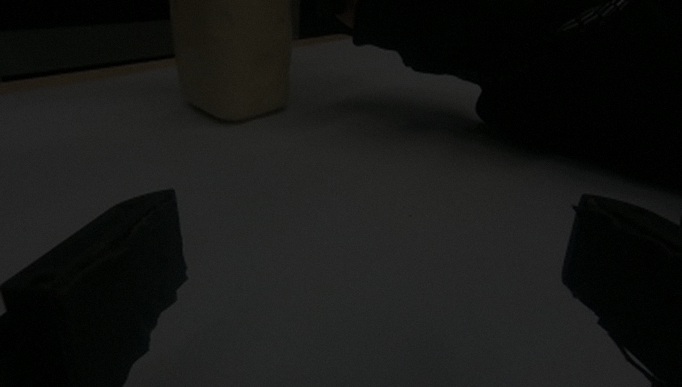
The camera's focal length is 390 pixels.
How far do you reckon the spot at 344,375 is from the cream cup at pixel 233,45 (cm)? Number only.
25.6
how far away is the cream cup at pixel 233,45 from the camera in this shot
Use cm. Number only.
30.6
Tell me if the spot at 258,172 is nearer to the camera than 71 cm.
Yes.
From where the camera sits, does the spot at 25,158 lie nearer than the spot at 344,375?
No.
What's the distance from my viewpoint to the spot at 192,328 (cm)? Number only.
17.0
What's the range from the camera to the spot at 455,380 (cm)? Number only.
16.2
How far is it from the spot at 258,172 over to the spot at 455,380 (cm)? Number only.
18.7
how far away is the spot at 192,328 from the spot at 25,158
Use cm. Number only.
20.3
